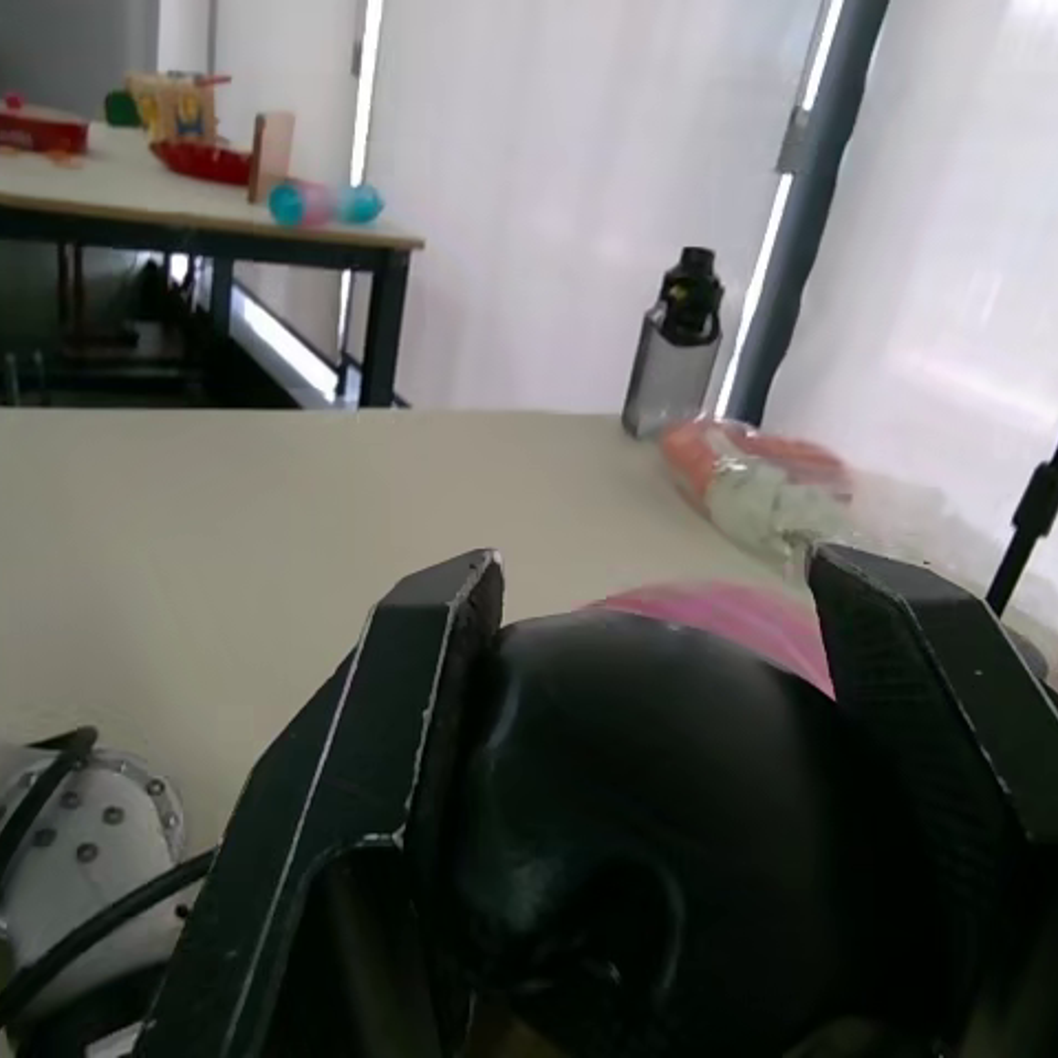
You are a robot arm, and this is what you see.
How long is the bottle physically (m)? About 0.205m
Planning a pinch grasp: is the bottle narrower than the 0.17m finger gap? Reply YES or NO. YES
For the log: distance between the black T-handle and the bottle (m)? About 0.888m
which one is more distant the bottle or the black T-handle The bottle
